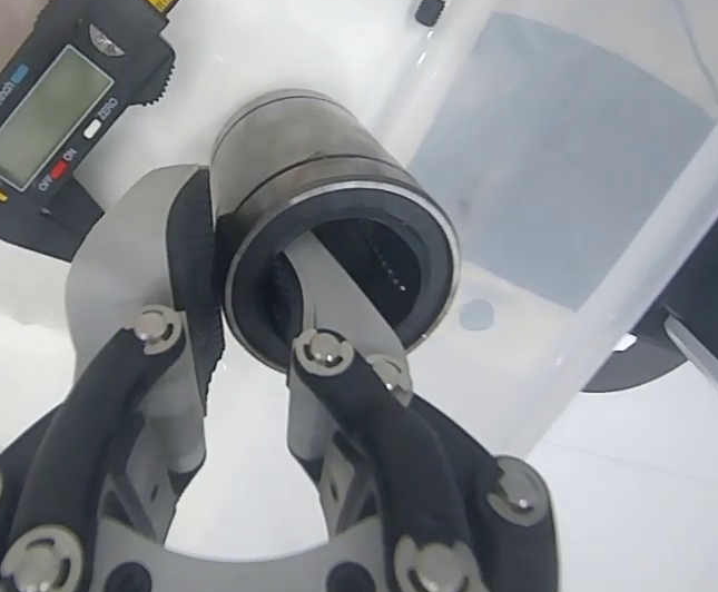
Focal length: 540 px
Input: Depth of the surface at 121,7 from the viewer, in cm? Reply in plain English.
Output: The estimated depth of the surface at 121,7 from the camera is 11.0 centimeters.
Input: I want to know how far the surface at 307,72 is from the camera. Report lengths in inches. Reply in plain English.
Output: The distance from the camera to the surface at 307,72 is 6.3 inches.
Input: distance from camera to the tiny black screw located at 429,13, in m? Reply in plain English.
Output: The camera sees the tiny black screw located at 429,13 at a depth of 0.162 meters.
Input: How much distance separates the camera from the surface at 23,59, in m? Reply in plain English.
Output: The surface at 23,59 has a depth from the camera of 0.107 meters.
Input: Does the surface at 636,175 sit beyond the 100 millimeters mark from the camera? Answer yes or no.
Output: Yes.
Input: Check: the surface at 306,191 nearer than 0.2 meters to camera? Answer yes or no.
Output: Yes.
